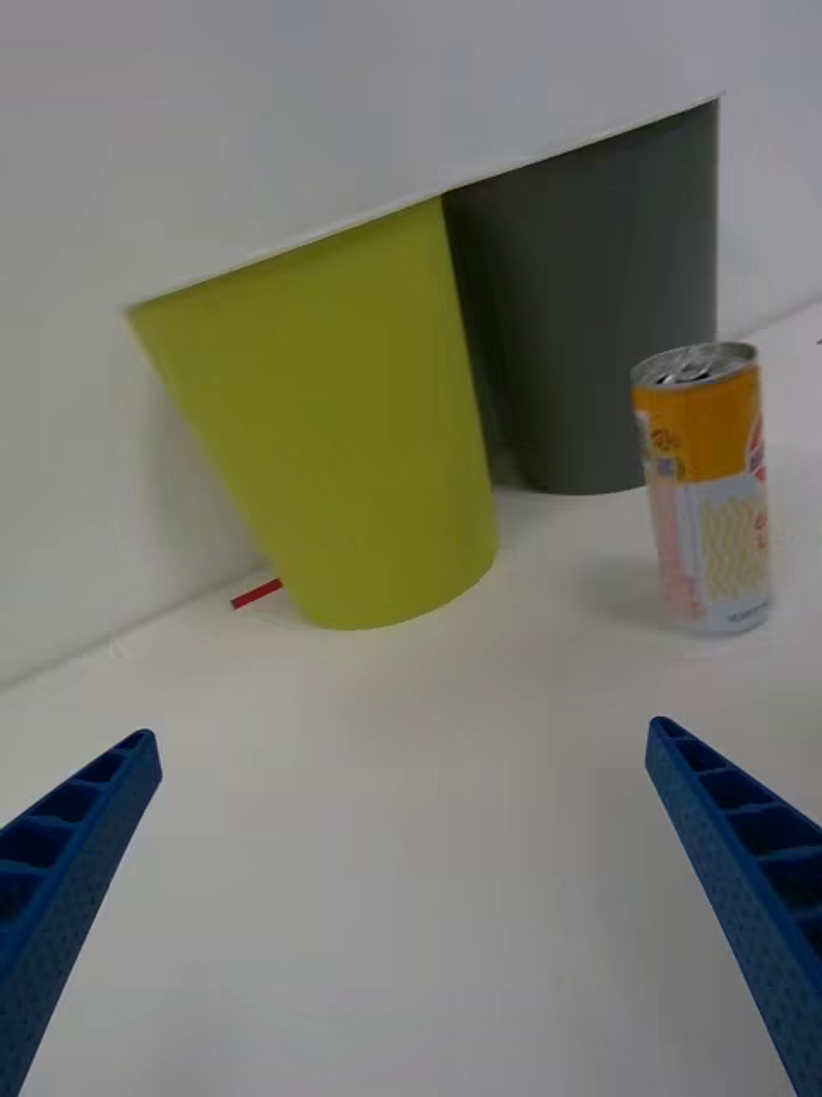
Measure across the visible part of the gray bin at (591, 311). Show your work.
Actual span ≈ 22.4 cm
Edge pixels: (580, 150), (638, 485)
Apparent span = sqrt((638 - 580)^2 + (485 - 150)^2) = 340 px
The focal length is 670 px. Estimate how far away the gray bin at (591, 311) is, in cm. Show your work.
Depth = focal length * actual span / apparent span = 670 * 22.4 / 340 = 44.1 cm
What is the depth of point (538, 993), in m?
0.204
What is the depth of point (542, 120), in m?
0.543
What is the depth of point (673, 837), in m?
0.236
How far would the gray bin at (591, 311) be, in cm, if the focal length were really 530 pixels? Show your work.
Depth = focal length * actual span / apparent span = 530 * 22.4 / 340 = 34.9 cm
